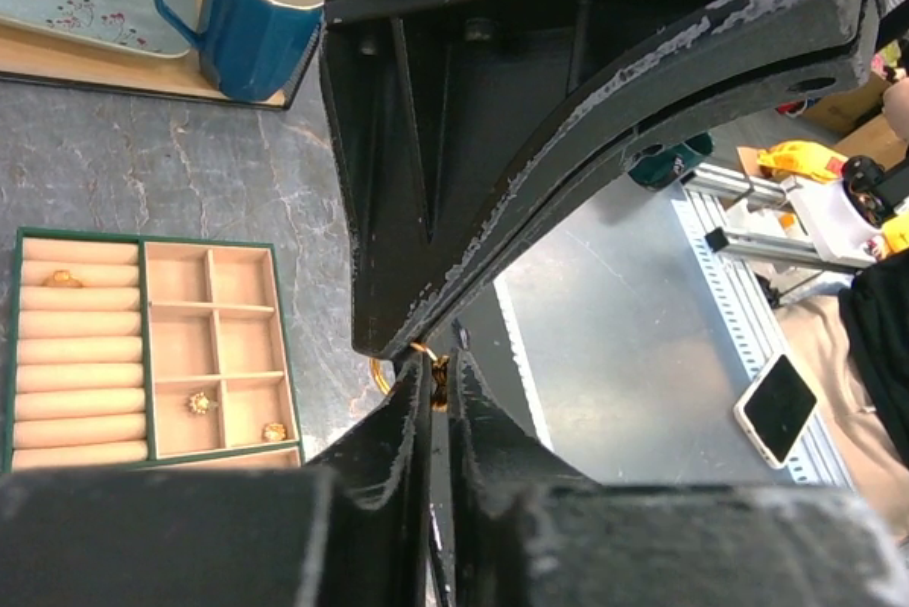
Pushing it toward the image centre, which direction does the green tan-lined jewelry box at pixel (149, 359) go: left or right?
right
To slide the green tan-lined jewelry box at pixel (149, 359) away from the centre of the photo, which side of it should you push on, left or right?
right
